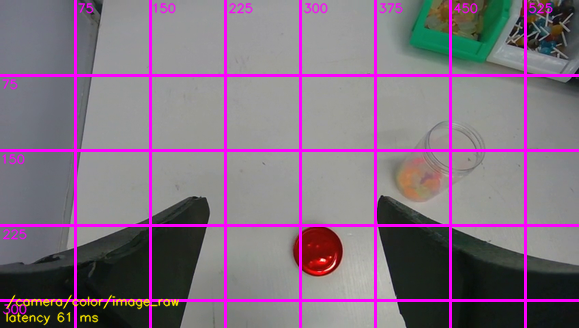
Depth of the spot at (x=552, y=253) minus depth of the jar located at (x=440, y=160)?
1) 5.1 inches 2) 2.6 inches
2
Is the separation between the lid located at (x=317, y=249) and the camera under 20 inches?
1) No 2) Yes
2
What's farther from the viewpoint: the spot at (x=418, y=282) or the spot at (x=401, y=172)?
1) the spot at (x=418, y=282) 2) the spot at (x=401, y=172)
2
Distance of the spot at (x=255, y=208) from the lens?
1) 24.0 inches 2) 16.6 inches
2
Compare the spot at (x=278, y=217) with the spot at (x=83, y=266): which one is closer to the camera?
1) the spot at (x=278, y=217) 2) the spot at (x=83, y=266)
2
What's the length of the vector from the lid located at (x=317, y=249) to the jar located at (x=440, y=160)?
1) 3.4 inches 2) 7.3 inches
2
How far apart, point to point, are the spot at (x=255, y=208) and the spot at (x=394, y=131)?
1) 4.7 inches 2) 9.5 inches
2
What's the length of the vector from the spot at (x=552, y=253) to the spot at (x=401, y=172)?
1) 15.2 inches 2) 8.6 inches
2
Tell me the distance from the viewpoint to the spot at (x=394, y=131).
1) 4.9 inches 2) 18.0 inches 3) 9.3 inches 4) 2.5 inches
2
